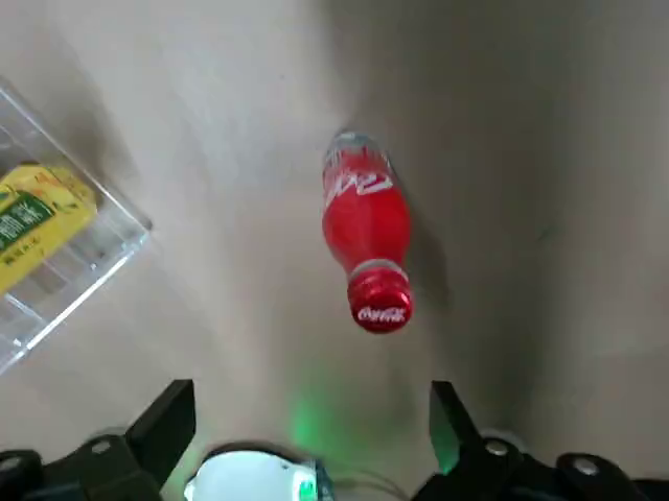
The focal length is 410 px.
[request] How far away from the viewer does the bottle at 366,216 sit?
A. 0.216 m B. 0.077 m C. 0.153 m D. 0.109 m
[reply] A. 0.216 m
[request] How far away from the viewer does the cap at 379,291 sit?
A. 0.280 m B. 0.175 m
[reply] B. 0.175 m
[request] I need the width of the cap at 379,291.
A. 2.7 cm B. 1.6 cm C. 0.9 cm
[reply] A. 2.7 cm
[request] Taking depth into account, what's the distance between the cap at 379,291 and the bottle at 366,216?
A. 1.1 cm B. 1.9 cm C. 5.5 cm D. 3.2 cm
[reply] C. 5.5 cm
